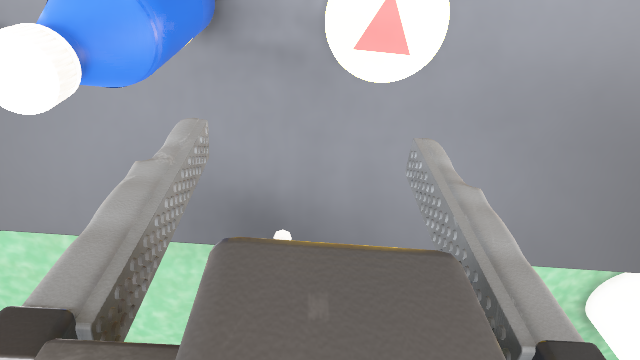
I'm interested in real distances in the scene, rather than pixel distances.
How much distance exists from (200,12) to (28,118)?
0.22 metres

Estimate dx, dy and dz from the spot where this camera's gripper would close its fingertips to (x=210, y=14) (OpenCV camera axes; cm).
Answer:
(-8.2, -11.7, 15.7)

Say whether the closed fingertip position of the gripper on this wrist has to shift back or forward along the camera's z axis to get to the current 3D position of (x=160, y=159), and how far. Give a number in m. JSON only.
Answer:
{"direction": "back", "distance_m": 0.040}

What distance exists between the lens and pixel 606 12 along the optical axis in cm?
34.9

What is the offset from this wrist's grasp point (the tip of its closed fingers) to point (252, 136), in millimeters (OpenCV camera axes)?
(-61, -29, 231)

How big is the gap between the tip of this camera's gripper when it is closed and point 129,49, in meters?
0.10

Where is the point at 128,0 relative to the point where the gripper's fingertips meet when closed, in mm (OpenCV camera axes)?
(-87, -72, 28)

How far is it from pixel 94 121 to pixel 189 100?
3.69 inches

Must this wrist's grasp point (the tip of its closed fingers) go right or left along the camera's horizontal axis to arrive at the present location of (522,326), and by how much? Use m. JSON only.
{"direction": "right", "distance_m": 0.046}

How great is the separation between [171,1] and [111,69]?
70 millimetres

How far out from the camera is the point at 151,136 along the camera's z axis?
0.40 meters

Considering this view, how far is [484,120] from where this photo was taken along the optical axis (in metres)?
0.40

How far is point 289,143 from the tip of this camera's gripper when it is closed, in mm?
238

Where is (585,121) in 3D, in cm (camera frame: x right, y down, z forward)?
(25.6, -5.6, 39.8)

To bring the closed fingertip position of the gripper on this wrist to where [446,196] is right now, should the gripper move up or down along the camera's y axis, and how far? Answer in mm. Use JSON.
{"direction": "down", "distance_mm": 18}

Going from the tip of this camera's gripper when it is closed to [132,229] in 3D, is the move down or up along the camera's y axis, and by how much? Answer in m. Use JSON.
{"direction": "down", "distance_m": 0.025}

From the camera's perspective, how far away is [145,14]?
0.20 m

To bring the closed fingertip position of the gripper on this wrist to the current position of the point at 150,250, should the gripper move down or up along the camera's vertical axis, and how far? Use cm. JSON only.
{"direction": "down", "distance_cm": 3.1}

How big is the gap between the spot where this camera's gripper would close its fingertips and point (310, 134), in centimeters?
23.3

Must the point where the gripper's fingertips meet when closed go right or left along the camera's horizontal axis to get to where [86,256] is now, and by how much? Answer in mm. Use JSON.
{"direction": "left", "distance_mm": 46}
